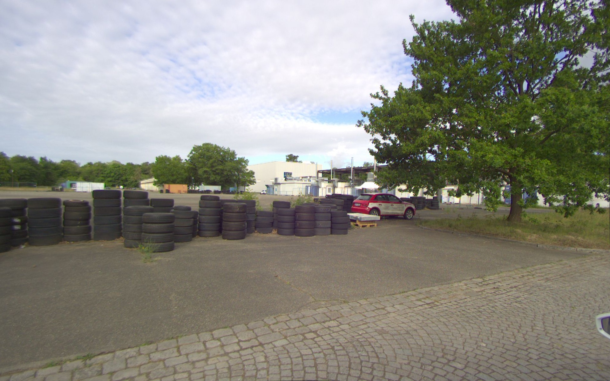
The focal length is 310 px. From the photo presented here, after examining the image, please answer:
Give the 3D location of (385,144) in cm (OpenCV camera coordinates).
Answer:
(367, -215, 1464)

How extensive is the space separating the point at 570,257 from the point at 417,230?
5.26 metres

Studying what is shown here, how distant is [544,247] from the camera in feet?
32.4

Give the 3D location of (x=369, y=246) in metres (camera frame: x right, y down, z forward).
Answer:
(1.71, 1.43, 8.66)

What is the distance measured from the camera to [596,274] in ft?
21.4

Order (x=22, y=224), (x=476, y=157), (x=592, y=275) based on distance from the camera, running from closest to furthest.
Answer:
(x=592, y=275), (x=22, y=224), (x=476, y=157)

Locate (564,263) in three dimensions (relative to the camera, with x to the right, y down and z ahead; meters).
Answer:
(6.29, 1.65, 7.66)

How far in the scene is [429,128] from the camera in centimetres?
1170

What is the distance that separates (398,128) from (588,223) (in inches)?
378

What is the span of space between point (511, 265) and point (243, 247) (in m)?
6.24

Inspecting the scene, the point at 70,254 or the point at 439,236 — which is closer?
the point at 70,254

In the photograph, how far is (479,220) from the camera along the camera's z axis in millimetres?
15713

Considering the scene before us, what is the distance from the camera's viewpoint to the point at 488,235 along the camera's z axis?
11.4 meters

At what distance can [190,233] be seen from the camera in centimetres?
917

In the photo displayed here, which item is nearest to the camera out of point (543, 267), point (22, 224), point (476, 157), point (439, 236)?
point (543, 267)

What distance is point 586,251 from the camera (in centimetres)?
925

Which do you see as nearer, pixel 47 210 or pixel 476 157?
pixel 47 210

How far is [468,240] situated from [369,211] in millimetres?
6776

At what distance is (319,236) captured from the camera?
34.3 feet

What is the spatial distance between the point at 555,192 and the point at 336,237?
22.7 ft

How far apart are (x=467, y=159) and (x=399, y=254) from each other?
143 inches

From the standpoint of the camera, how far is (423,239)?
1025 cm

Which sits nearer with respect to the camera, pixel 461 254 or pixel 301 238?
pixel 461 254
